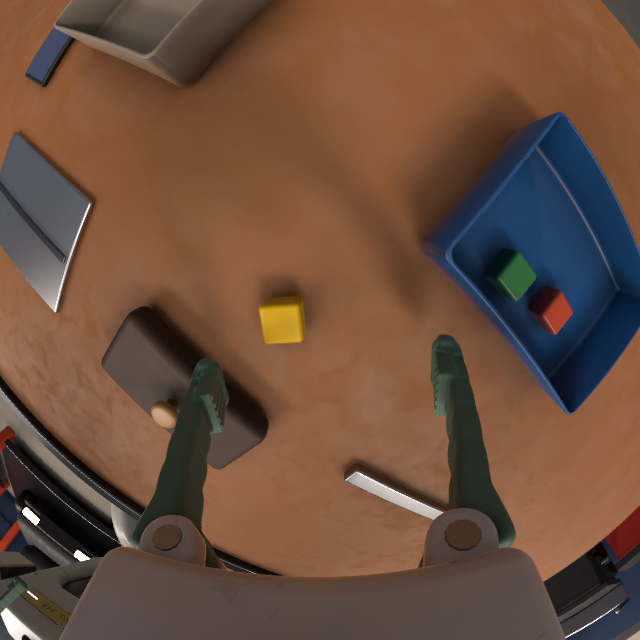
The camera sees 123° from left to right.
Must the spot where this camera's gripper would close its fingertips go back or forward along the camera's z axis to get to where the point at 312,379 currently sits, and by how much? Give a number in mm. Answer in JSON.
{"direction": "forward", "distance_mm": 45}

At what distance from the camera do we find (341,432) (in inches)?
9.23

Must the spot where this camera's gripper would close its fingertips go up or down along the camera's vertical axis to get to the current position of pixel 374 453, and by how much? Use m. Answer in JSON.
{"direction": "down", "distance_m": 0.087}

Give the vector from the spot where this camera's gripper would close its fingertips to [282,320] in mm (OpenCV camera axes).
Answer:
(-26, -30, 7)

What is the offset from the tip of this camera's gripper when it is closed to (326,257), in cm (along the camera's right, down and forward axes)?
(0.1, -7.1, 1.6)

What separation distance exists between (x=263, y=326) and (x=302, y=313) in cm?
2.6

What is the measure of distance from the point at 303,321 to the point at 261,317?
0.091 ft

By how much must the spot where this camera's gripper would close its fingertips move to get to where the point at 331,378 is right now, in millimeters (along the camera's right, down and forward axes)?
(5, 13, 44)

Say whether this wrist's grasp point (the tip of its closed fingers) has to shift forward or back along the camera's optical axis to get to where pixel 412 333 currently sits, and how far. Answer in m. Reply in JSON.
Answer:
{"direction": "forward", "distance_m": 0.030}

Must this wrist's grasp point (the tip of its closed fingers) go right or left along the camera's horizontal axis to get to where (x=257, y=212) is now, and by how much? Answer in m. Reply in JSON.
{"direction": "left", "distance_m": 0.044}

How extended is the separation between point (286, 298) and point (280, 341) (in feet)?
0.09

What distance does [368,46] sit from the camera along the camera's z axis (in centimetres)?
13.9

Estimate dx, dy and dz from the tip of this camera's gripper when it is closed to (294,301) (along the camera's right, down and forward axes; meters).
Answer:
(-0.019, -0.042, 0.008)

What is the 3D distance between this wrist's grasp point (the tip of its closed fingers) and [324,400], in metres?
0.06

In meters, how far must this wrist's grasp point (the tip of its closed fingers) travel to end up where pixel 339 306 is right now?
0.05

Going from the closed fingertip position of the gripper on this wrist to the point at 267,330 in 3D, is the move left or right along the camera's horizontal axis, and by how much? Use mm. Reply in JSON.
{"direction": "left", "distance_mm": 36}

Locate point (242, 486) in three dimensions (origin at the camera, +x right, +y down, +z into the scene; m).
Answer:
(-0.079, 0.170, 0.265)

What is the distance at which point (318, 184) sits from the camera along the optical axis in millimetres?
175

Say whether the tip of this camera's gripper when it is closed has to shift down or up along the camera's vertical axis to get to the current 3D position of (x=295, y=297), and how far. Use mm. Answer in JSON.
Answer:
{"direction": "up", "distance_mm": 45}

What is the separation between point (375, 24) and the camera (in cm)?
13.2
